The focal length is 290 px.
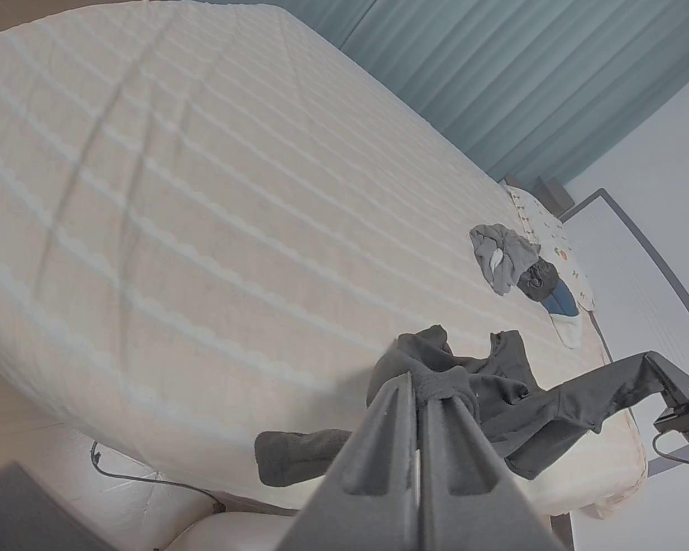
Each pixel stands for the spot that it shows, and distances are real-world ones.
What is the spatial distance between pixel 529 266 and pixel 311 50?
41.81 inches

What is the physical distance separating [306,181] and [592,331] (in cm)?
130.3

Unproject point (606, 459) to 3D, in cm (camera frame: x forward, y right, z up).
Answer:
(52.1, 66.7, -54.9)

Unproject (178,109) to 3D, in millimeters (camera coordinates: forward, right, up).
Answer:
(400, -278, 248)

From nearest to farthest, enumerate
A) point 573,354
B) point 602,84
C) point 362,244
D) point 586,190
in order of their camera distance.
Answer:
point 362,244 < point 573,354 < point 602,84 < point 586,190

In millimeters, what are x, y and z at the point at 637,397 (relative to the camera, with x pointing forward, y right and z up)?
(189, 281, -140)

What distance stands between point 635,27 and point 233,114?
208.7cm

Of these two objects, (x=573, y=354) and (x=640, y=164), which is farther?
(x=640, y=164)

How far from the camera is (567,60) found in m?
1.006

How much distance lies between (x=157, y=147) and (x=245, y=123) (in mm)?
179

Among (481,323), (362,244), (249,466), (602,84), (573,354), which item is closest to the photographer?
(249,466)

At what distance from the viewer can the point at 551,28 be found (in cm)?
91.8

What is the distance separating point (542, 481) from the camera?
1.296 ft

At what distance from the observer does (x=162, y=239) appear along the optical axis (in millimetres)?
307

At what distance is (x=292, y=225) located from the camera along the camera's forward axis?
0.427 meters

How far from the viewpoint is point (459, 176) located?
102.4cm

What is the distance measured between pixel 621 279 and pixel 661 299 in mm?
230

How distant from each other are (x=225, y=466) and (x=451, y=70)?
1784 millimetres

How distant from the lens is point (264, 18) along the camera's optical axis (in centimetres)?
81.6

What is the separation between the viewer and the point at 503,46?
1.083 meters

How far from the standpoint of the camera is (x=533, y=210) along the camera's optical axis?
121.6 centimetres

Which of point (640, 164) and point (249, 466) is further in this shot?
point (640, 164)

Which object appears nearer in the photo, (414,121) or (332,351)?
(332,351)
